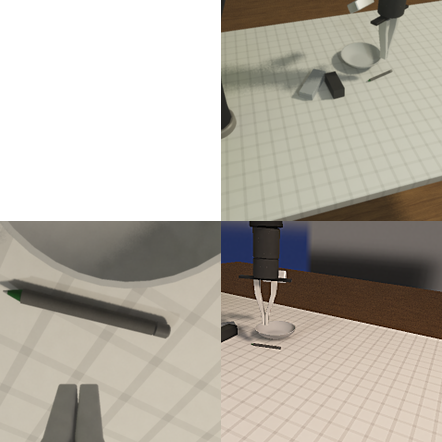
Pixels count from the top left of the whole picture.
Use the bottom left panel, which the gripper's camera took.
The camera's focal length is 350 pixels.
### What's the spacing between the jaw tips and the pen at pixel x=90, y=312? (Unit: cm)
6.1 cm

